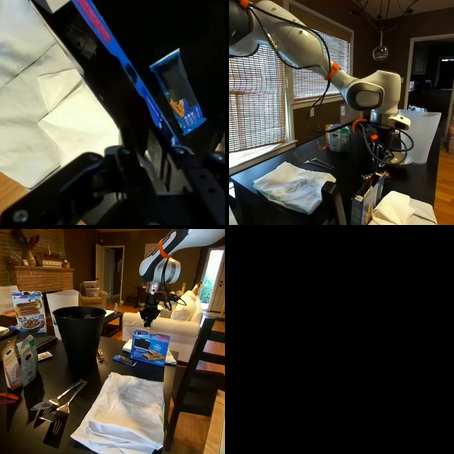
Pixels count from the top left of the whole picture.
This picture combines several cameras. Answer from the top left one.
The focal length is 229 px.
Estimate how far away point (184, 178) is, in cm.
10.2
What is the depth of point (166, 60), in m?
0.355
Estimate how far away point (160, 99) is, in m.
0.378
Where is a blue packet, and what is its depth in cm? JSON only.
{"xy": [178, 93], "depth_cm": 36.5}
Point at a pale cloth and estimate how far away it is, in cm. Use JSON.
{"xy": [0, 102], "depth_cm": 32.7}
